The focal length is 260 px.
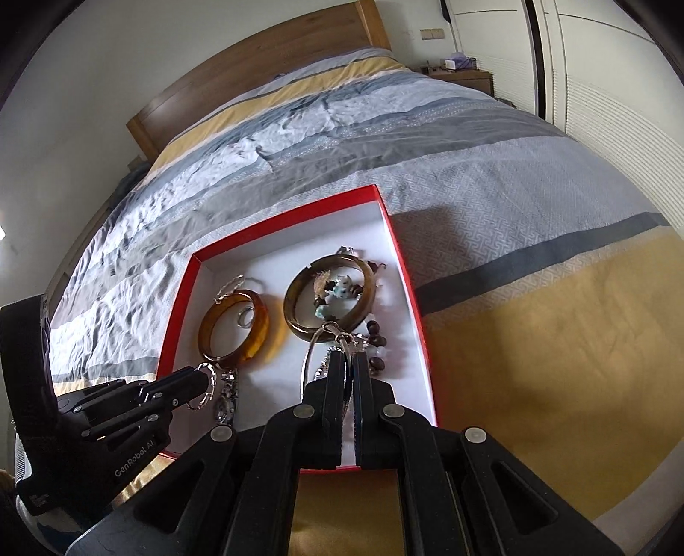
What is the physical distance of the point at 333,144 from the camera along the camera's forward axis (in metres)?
0.396

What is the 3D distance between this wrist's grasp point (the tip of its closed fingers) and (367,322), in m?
0.054

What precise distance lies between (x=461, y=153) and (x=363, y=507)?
0.352 m

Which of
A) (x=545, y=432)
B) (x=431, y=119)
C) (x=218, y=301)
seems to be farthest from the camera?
(x=431, y=119)

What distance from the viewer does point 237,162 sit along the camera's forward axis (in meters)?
0.538

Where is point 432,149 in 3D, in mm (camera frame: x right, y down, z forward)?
(108, -182, 290)

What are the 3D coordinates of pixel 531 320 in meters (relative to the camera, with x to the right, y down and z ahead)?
(0.116, 0.018, 0.138)

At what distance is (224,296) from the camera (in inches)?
9.04

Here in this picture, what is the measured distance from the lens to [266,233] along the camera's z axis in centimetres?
24.1

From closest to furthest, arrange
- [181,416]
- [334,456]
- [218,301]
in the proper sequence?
[334,456]
[181,416]
[218,301]

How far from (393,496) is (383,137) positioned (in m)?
0.427

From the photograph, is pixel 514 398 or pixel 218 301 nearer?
pixel 514 398

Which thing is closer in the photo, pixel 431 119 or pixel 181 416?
pixel 181 416

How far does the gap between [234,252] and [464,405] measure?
245 mm

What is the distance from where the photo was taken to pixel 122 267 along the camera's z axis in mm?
439

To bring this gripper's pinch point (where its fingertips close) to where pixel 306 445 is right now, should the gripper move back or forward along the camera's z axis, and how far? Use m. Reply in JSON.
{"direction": "back", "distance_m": 0.060}

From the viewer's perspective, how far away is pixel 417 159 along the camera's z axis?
28.1 cm

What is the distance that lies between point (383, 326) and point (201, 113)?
188.3 centimetres

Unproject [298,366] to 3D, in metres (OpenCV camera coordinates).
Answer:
(-0.035, 0.053, 0.179)

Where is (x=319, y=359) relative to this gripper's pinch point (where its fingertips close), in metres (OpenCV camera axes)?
(-0.021, 0.010, 0.048)

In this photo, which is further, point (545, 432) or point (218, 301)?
point (218, 301)

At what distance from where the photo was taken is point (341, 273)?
20.9 centimetres

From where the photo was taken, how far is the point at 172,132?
1.281 m

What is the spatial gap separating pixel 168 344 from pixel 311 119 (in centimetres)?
63.2

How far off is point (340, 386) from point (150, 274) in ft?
1.371

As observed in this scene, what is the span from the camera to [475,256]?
18.0 cm

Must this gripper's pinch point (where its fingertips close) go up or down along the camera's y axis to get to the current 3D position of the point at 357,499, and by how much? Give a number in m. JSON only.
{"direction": "down", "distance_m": 0.078}
